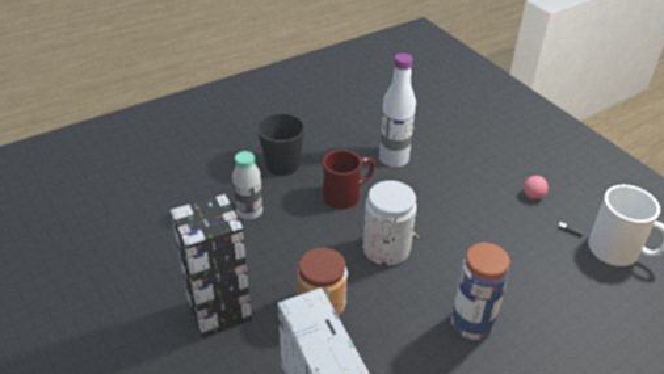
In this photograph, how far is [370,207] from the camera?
109.7cm

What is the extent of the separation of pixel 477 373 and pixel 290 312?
0.35m

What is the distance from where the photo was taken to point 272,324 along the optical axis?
3.485 feet

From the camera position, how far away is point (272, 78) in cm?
157.5

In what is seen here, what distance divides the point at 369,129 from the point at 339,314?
1.622ft

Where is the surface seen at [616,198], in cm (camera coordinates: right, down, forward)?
(50.3, 2.1, 116.8)

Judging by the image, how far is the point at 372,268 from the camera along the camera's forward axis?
114.9cm

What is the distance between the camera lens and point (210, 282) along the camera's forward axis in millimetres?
973

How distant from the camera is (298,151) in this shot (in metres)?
1.29

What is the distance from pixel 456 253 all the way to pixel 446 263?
29mm

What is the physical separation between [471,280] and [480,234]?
0.27 meters

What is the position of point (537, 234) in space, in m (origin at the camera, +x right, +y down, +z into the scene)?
(0.373, 0.086, 1.213)

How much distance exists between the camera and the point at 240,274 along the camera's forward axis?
990 millimetres

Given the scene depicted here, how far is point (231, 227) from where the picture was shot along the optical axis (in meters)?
0.93

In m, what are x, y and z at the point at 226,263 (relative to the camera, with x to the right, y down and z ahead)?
(-0.145, 0.105, 0.962)

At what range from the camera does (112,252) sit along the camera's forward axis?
3.841 feet
